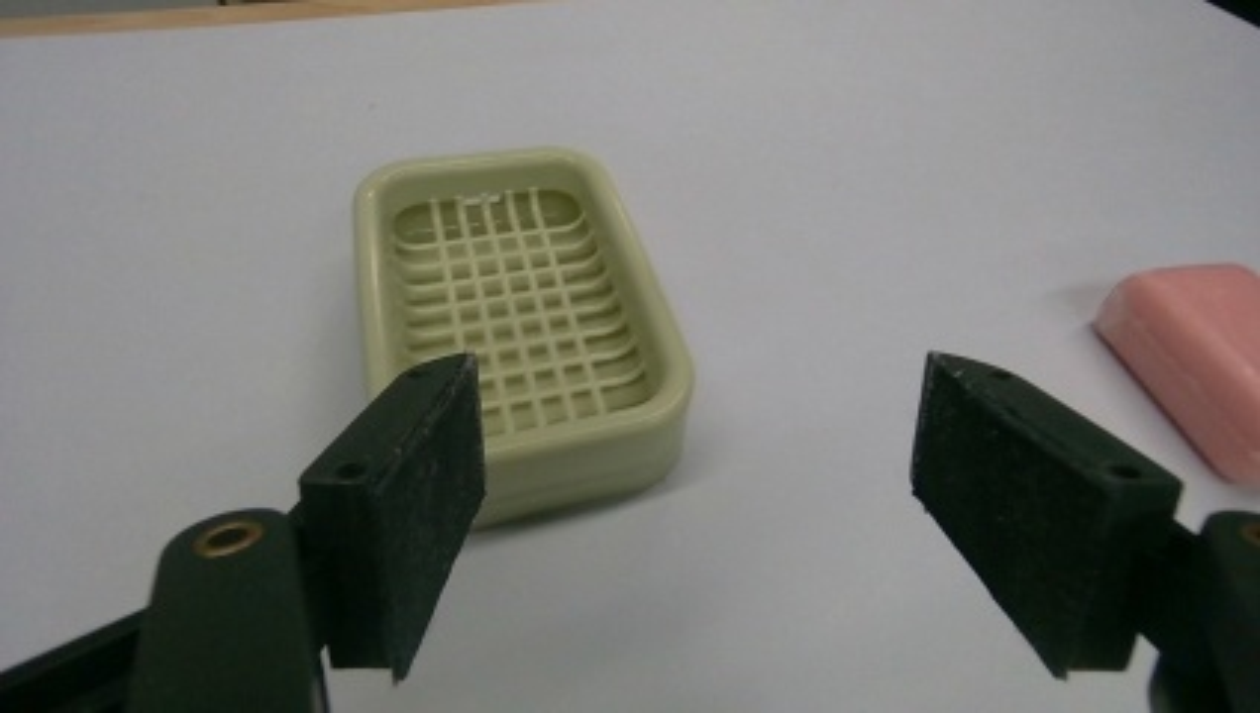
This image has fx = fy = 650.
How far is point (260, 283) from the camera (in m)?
0.221
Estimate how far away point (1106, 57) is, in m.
0.399
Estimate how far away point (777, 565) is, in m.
0.176
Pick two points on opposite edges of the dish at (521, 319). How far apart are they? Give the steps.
True span ≈ 8.3 cm
Edges: (365, 363), (660, 292)
Span in the image = √((660 − 365)² + (363 − 292)²) = 303 px
